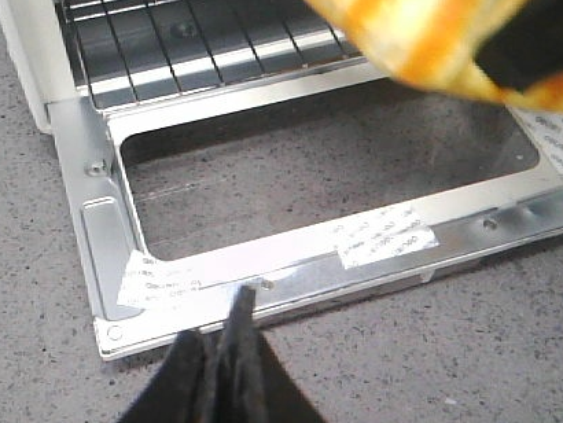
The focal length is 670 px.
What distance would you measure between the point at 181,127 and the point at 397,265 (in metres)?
0.17

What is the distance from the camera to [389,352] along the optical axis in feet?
1.12

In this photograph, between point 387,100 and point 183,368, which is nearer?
point 183,368

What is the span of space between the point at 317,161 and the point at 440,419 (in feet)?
0.55

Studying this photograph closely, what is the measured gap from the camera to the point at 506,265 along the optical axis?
1.230 ft

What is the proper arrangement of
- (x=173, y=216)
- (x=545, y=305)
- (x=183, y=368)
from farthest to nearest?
1. (x=173, y=216)
2. (x=545, y=305)
3. (x=183, y=368)

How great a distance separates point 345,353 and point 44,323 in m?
0.15

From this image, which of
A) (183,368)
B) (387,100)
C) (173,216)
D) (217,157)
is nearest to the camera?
(183,368)

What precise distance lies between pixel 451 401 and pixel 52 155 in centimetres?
26.7

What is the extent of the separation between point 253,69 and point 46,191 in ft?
0.47

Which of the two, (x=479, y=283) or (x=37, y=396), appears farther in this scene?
(x=479, y=283)

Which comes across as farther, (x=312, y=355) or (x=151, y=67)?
(x=151, y=67)

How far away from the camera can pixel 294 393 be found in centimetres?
9.7

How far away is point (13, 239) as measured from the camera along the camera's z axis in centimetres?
37.1

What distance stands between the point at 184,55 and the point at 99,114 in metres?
0.07

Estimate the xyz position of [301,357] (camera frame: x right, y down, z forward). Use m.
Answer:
(0.010, 0.073, 0.336)

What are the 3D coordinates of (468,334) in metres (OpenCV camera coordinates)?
(0.094, 0.062, 0.349)

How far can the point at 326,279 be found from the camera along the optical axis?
1.069 feet

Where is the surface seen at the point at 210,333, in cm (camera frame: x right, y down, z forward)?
(-3.3, 5.6, 31.0)

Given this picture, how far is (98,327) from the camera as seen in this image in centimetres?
30.2

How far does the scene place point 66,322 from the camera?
0.34m

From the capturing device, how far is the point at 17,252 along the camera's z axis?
14.40 inches

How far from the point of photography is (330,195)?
399mm
